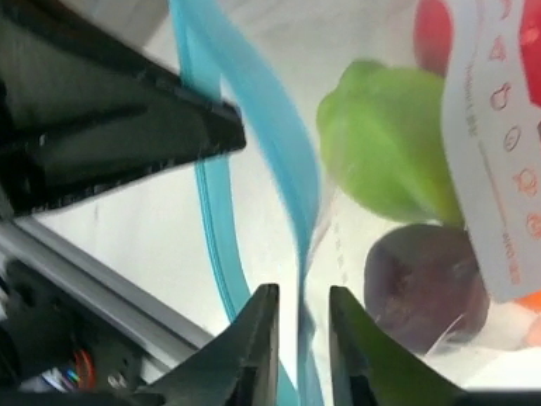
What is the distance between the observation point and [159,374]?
17.87 inches

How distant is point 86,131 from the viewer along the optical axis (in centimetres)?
18.6

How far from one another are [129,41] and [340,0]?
17.5cm

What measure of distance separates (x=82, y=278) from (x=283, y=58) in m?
0.294

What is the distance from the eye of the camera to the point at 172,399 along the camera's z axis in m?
0.073

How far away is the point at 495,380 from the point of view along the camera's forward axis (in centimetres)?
28.9

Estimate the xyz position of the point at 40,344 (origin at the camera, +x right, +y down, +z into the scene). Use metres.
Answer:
(-0.198, 0.122, 0.481)

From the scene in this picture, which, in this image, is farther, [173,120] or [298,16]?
[298,16]

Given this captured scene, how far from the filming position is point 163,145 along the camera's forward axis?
0.192 m

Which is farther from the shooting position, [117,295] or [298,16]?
[117,295]

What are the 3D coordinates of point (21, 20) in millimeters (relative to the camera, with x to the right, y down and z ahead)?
(-70, -52, 162)

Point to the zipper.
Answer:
[276, 163]

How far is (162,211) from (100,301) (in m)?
0.120

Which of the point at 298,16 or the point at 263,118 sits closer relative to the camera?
the point at 263,118

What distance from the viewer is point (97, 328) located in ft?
1.604

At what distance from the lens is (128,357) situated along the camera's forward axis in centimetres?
46.6

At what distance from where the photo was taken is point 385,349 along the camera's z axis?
9.5 cm

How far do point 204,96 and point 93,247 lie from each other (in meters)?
0.341
